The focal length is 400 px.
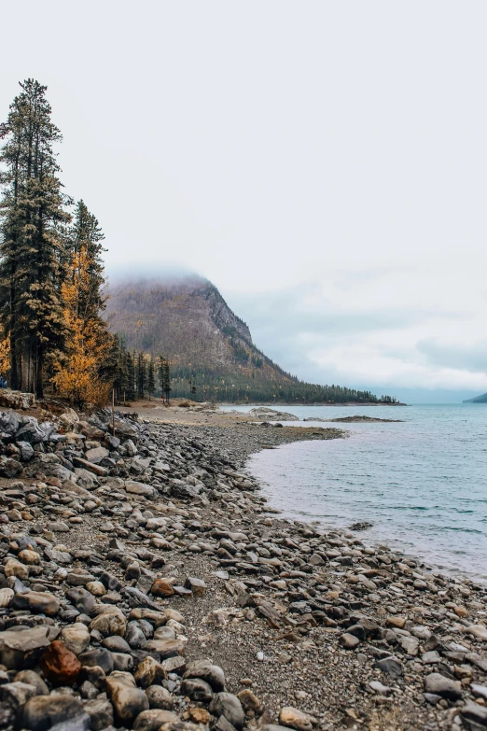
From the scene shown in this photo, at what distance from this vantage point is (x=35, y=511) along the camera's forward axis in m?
8.35

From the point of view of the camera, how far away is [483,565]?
10.2m

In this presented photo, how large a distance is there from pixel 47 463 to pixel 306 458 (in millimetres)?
22752

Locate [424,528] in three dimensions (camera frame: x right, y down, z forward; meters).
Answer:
(6.21, 5.59, 13.55)

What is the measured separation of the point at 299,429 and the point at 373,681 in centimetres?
5779

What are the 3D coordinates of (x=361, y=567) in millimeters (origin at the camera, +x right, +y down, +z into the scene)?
(2695, 4601, 9039)

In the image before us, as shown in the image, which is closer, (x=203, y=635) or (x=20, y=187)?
(x=203, y=635)

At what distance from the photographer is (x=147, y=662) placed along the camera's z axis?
3957 mm

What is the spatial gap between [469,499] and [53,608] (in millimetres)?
19065

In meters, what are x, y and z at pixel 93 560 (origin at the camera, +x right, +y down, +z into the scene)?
(-2.43, 3.17, 6.43)

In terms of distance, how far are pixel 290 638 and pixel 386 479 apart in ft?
63.7

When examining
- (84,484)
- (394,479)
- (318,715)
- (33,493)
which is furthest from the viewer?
(394,479)

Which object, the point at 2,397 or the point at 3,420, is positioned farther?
the point at 2,397

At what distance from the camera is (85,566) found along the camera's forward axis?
6.30 m

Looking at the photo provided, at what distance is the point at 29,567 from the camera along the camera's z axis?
5.48 meters

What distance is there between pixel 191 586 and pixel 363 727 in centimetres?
316

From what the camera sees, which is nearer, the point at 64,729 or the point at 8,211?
the point at 64,729

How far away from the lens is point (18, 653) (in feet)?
11.5

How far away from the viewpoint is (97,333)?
86.7ft

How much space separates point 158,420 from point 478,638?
165ft

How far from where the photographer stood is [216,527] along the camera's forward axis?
10406 millimetres

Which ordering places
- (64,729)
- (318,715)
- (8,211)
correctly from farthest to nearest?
(8,211) → (318,715) → (64,729)

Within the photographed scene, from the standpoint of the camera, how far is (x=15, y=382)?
30578 mm
